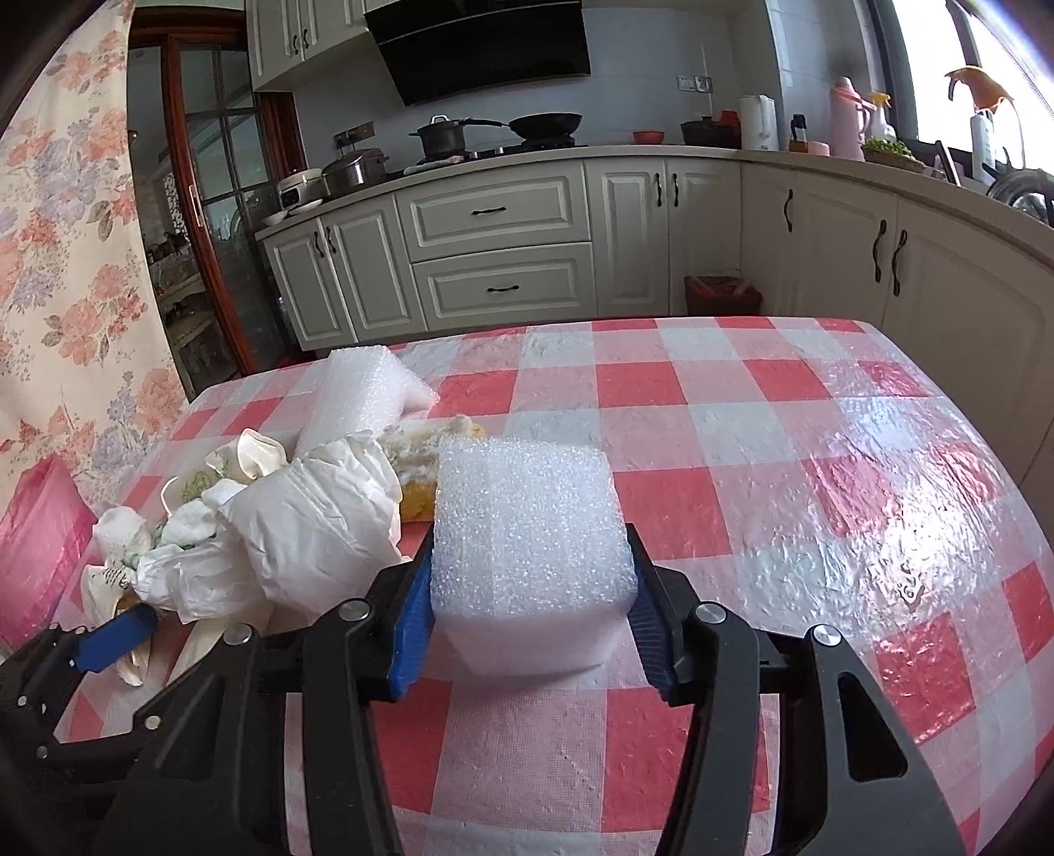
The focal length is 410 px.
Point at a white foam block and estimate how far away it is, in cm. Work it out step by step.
Position in the image: (532, 560)
Edge pixels: (433, 552), (632, 565)
Span in the image = √((632 − 433)² + (565 − 552)²) = 199 px
Physical span ≈ 5.0 cm
Depth = focal length × physical span ÷ span in the image = 410 × 5.0 ÷ 199 = 10.3 cm
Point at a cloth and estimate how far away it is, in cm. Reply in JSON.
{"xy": [788, 465], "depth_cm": 19.0}
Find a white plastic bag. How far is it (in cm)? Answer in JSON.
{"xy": [316, 527], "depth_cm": 12.8}
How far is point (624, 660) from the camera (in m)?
0.132
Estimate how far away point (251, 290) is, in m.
1.694
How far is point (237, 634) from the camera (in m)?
0.059
